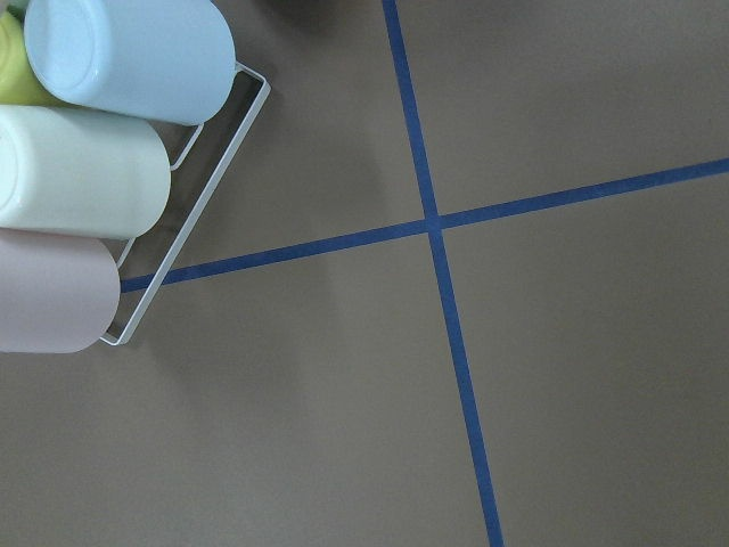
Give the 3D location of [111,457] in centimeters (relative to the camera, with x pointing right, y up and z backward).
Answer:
(-19.3, -13.8, -40.2)

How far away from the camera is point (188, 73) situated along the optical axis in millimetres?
283

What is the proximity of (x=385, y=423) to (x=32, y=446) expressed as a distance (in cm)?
27.4

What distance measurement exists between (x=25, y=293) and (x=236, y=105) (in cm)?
20.4

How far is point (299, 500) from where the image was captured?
390 millimetres

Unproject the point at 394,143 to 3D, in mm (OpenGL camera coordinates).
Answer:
(22, 98, -390)

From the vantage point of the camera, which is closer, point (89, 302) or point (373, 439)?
point (89, 302)

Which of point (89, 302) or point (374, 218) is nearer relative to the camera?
point (89, 302)

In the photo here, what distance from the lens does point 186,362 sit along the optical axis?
39.9cm

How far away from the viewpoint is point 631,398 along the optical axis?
37.3 cm

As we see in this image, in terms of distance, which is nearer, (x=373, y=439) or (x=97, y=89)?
(x=97, y=89)

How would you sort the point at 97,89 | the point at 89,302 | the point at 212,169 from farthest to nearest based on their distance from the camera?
the point at 212,169 > the point at 89,302 > the point at 97,89

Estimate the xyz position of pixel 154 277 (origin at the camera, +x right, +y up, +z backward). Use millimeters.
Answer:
(-158, -1, -397)

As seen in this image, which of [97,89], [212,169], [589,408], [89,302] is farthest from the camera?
[212,169]

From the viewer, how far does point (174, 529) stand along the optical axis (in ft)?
1.303

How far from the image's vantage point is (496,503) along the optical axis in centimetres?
37.9

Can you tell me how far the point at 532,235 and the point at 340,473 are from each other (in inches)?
8.76

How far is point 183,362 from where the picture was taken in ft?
1.310

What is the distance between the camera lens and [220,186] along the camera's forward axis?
15.75 inches

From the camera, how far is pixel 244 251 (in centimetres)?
39.8

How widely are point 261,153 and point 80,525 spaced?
0.316m

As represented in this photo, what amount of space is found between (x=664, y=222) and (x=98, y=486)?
460mm

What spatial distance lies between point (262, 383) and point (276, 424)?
0.105 feet
